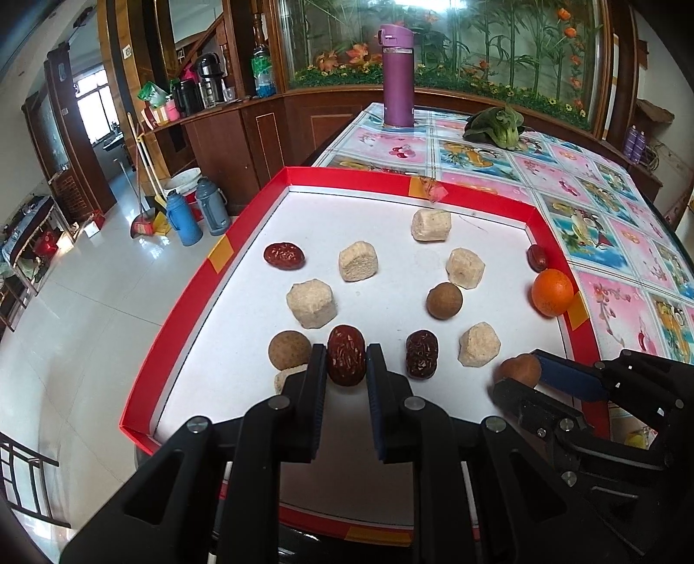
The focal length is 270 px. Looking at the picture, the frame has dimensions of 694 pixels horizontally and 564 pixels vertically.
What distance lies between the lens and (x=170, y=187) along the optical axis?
1.425 metres

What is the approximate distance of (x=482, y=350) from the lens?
0.421ft

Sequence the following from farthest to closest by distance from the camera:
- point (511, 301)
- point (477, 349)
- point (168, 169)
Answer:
point (168, 169)
point (511, 301)
point (477, 349)

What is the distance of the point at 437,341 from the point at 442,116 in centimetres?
59.9

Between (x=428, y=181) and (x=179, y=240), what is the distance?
5.767ft

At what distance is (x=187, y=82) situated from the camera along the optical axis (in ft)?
3.169

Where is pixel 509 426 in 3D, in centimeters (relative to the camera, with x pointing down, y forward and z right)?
(4.2, 6.1, 5.0)

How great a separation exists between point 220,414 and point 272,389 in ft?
0.110

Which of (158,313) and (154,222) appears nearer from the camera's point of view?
(158,313)

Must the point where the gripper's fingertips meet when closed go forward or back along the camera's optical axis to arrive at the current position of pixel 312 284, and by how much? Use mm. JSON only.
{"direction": "forward", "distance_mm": 24}

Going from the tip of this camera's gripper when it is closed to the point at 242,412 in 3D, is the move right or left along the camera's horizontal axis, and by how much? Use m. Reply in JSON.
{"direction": "left", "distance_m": 0.053}

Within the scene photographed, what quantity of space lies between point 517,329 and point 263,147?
1.483m

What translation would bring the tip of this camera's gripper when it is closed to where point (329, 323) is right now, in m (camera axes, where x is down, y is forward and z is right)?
(-0.012, 0.027, -0.008)

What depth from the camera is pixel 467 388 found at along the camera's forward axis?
126 millimetres

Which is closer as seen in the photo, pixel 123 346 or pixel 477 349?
pixel 477 349

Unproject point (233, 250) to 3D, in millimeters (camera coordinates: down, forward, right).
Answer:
(-26, 186, -83)

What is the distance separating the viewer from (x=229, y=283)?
18.2 centimetres

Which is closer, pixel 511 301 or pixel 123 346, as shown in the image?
pixel 511 301

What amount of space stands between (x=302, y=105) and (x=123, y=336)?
60.70 inches

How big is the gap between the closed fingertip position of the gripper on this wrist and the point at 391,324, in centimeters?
4.0

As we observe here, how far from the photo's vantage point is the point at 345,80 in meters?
1.037

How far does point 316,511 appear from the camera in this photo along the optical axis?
90 mm

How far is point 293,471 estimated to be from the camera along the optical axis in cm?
10.3

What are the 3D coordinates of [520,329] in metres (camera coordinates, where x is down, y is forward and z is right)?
(0.029, 0.150, 0.119)

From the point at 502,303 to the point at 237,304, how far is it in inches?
7.20

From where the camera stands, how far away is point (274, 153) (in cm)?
132.8

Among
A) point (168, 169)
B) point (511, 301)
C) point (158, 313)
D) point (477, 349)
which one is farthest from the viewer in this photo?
point (168, 169)
